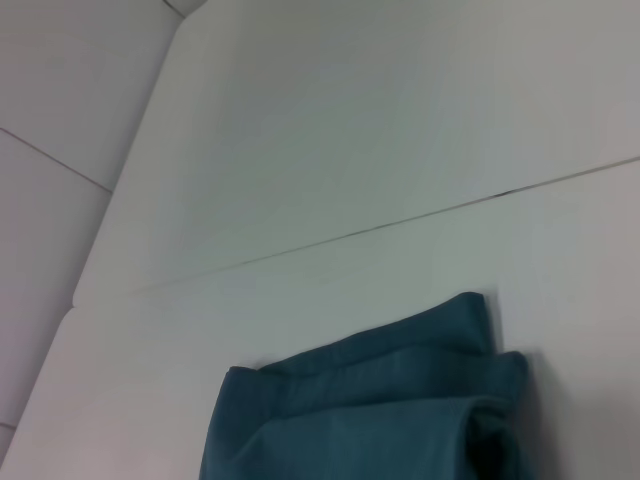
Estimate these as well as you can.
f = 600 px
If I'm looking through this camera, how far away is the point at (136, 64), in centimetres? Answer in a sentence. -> The distance between the lens and the point at (136, 64) is 106.0 cm.
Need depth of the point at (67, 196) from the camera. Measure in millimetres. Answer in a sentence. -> The depth of the point at (67, 196) is 928 mm.
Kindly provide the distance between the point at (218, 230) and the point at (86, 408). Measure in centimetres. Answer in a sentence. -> The estimated distance from the point at (86, 408) to the point at (218, 230) is 25.9 cm.
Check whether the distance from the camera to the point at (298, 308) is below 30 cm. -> No
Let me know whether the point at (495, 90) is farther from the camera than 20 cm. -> Yes
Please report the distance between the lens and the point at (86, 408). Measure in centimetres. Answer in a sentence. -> Measured from the camera, the point at (86, 408) is 70.8 cm away.
